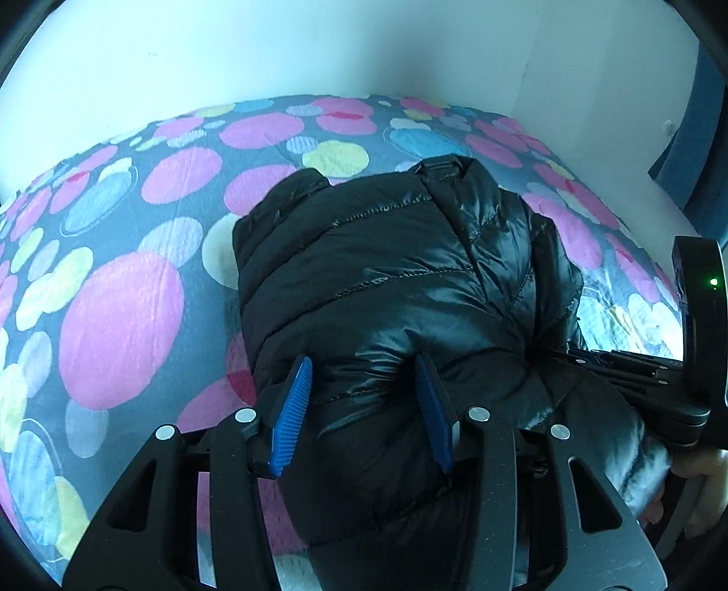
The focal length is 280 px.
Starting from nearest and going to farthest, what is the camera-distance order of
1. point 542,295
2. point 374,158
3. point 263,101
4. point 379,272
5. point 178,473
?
point 178,473 < point 379,272 < point 542,295 < point 374,158 < point 263,101

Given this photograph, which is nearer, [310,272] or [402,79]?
[310,272]

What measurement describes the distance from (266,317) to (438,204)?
10.8 cm

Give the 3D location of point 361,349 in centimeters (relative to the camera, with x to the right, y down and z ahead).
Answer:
(-0.1, 2.2, 11.0)

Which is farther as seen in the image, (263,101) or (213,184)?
(263,101)

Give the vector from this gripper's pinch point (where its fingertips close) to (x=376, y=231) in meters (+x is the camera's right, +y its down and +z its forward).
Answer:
(0.006, -0.065, 0.005)

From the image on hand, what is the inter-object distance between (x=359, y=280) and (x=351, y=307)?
1.3 centimetres

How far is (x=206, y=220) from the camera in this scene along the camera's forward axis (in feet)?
0.88

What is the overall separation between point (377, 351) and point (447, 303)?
0.04 meters

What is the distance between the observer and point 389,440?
9.8 centimetres

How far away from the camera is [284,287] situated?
0.436 feet

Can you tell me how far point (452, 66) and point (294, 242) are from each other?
833 mm

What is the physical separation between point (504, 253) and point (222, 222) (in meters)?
0.27

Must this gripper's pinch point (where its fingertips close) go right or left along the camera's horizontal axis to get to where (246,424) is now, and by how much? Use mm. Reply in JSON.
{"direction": "left", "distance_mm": 34}

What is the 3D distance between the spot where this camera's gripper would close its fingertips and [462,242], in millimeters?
78

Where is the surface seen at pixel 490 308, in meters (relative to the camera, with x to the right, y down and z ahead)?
(0.062, 0.007, 0.131)

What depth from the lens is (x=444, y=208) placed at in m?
0.14

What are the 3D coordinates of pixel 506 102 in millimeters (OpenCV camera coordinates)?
(489, -670, 720)

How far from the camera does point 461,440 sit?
0.07m

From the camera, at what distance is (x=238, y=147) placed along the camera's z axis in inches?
14.58

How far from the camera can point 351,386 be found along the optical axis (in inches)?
4.29

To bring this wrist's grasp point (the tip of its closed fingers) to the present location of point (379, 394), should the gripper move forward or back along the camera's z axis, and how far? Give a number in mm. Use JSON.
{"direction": "back", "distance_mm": 21}

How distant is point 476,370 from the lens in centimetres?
11.3

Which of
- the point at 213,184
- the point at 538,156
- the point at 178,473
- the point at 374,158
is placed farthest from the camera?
the point at 538,156

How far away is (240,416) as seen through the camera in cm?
7.2

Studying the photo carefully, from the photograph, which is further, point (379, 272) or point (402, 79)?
point (402, 79)

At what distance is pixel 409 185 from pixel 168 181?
1.175ft
